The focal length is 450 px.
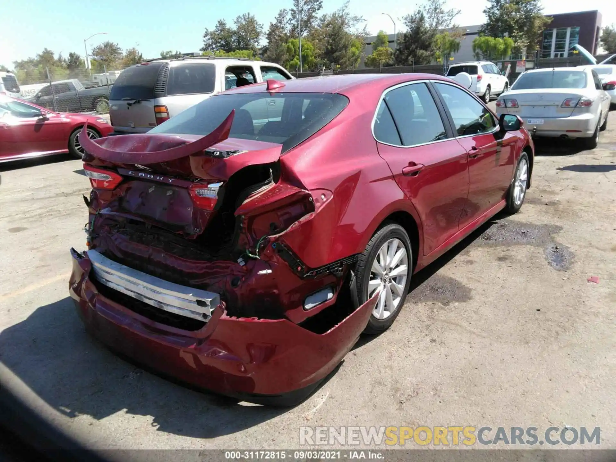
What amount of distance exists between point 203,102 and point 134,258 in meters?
1.64

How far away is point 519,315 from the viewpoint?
3.46 meters

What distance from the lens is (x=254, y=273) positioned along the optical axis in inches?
91.2

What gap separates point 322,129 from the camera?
278cm

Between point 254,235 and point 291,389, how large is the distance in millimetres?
816

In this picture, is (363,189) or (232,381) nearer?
(232,381)

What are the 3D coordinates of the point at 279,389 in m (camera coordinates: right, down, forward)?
(-0.14, 0.81, 2.31)

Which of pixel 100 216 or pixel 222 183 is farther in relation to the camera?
pixel 100 216

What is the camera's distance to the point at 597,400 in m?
2.58

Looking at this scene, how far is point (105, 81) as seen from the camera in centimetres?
3053

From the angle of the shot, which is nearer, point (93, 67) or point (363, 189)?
point (363, 189)

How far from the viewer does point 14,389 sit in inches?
110

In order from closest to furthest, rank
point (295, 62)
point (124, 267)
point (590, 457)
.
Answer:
point (590, 457), point (124, 267), point (295, 62)

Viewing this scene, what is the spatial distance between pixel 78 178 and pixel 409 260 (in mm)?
7351

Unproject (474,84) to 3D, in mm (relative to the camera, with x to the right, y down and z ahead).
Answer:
(6845, -6052, 18734)

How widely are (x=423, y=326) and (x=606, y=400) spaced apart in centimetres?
117

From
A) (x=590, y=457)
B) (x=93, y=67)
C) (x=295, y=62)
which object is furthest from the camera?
(x=93, y=67)

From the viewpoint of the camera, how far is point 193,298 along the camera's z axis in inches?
91.8

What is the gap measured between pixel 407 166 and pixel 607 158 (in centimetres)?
727

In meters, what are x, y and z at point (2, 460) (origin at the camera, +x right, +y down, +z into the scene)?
(-1.53, 1.15, 2.27)

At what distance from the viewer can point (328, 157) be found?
105 inches

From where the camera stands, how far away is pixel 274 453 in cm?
227

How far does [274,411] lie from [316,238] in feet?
3.33
